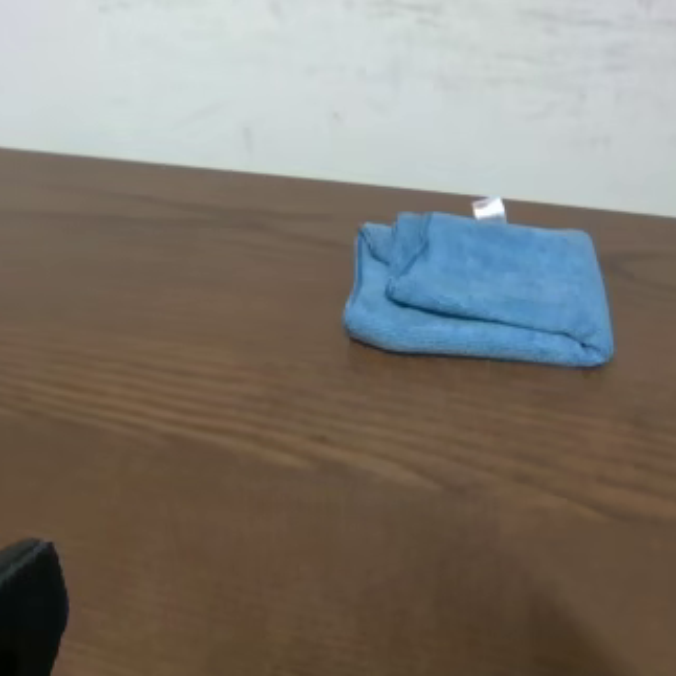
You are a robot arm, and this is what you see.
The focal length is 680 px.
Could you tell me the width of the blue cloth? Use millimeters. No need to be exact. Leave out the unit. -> 154
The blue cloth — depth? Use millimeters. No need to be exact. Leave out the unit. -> 418
